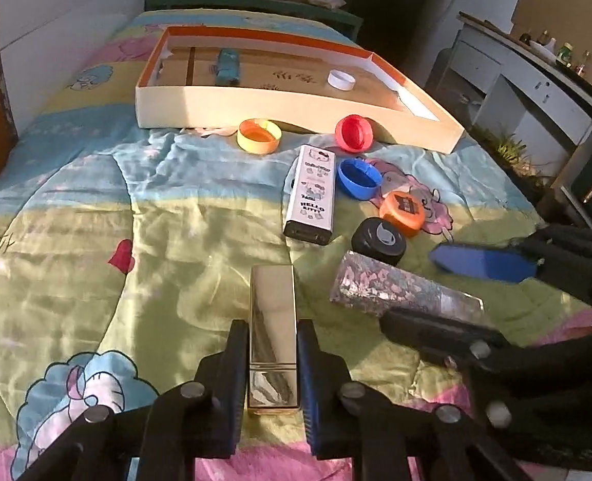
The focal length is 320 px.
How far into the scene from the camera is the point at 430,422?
6.7 centimetres

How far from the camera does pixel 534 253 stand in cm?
12.8

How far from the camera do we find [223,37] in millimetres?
343

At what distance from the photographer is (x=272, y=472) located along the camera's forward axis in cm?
9.0

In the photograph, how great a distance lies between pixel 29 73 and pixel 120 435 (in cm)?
28.9

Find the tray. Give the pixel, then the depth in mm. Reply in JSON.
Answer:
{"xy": [277, 109], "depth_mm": 219}

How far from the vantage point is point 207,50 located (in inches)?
13.38

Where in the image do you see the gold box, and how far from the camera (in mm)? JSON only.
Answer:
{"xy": [271, 326], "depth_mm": 113}

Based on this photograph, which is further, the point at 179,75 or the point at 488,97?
the point at 488,97

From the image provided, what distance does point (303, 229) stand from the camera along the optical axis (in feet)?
0.535

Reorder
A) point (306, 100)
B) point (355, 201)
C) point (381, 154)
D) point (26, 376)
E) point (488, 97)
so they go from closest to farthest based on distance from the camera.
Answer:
point (26, 376) < point (355, 201) < point (306, 100) < point (381, 154) < point (488, 97)

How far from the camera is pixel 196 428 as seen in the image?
66mm

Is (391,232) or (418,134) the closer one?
(391,232)

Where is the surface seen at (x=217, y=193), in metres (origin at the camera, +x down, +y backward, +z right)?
(-0.026, -0.172, -0.044)

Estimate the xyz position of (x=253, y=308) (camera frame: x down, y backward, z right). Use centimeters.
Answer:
(2.6, -11.7, -1.6)

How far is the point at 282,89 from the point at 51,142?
0.214 metres

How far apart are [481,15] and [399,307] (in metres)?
2.349

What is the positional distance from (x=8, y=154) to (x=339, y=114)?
0.858ft

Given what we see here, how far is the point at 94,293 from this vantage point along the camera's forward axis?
115 mm
